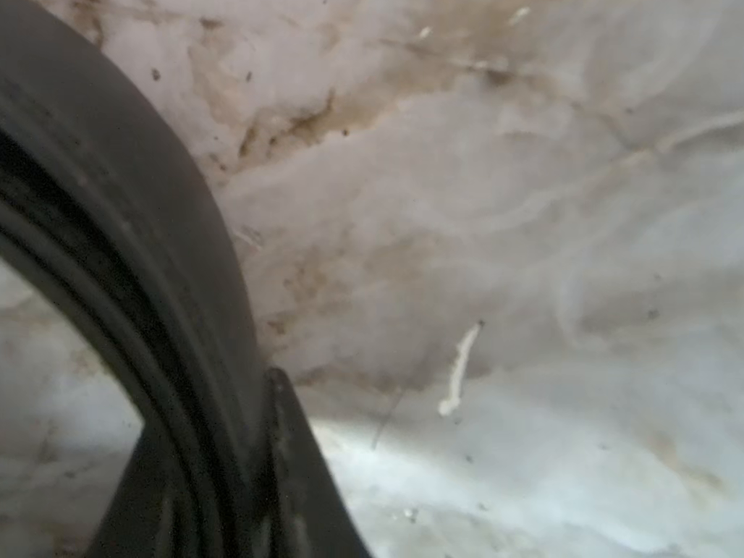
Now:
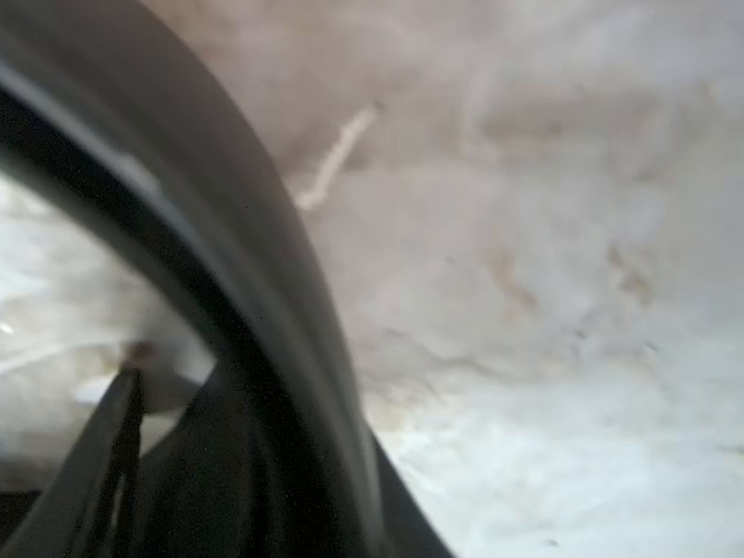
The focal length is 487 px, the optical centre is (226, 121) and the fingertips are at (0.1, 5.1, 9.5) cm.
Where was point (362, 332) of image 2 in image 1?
[543, 529]
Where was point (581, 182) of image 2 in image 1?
[705, 357]
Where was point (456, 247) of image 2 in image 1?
[604, 433]
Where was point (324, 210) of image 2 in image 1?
[462, 414]
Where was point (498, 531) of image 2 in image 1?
out of view
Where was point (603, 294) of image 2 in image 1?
out of view
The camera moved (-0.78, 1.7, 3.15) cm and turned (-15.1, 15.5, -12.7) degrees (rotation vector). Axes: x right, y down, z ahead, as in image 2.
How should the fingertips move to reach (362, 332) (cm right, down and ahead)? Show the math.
Match in image 1: (543, 529)
Lens distortion: small, but non-square pixels can throw off triangulation
Estimated depth ≈ 8.9 cm
Right of the camera ≈ 2.5 cm
Down from the camera ≈ 3.6 cm
Offset = (right, down, depth) − fingertips = (2.5, 3.6, 8.9) − (0.1, 5.1, 9.5) = (2.4, -1.5, -0.6) cm
If I closed now, would that point be between the fingertips? maybe
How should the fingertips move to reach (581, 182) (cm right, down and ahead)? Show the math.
Match in image 1: (705, 357)
Lens distortion: small
With the camera's turn undone = (705, 357) rotated by (15.1, -15.5, 12.7) degrees = (436, 249)
Parallax in x = 436 − 581 = -145 px
Pixels from centre = 436 − 226 = 210 px
Depth = (focal length × move right − pixels from centre × move ahead) / parallax = (487 × (-0.78) − 210 × 3.15) / (-145) = (-379.86 − 661.5) / (-145) = -1041.36 / (-145) = 7.2 cm
Right of the camera = (x − centre x) × depth / focal length = (581 − 226) × 7.2 / 487 = 5.2 cm
Down from the camera = (y − centre y) × depth / focal length = (182 − 121) × 7.2 / 487 = 0.9 cm
Offset = (right, down, depth) − fingertips = (5.2, 0.9, 7.2) − (0.1, 5.1, 9.5) = (5.1, -4.2, -2.3) cm
If I closed now, would that point be between the fingertips? no
